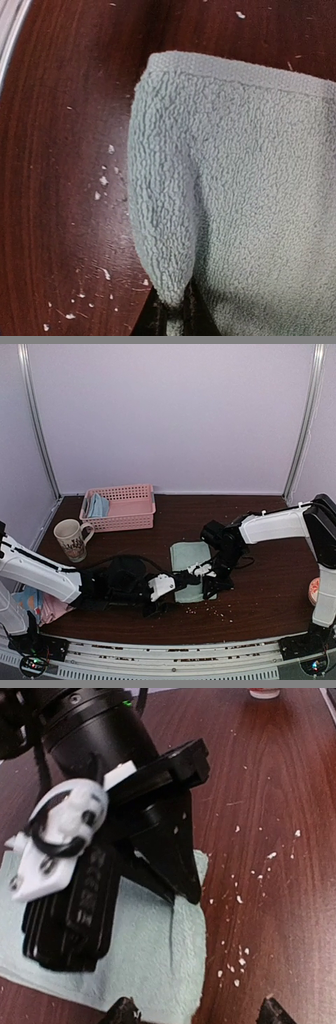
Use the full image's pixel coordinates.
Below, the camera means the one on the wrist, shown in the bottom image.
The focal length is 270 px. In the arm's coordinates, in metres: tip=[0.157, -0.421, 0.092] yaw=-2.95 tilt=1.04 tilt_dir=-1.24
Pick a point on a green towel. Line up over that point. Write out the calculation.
Green towel: pixel (146, 968)
Spot straight below the gripper: (223, 1021)
Gap right in the picture ≈ -0.054 m
Gap up in the picture ≈ 0.038 m
Picture right, in the arm's axes = (cos(yaw), sin(yaw)) = (cos(-2.95), sin(-2.95)) = (-0.982, -0.190)
Picture up, in the arm's axes = (-sin(yaw), cos(yaw)) = (0.190, -0.982)
Move = gap right * picture right + gap up * picture up = -0.054 * (-0.982, -0.190) + 0.038 * (0.190, -0.982) = (0.060, -0.027) m
Goal = tip + move = (0.157, -0.421) + (0.060, -0.027) = (0.217, -0.448) m
Length of the move = sqrt(0.060^2 + (-0.027)^2) = 0.066 m
Lined up already (within 0.02 m)? 0.066 >= 0.02, so no
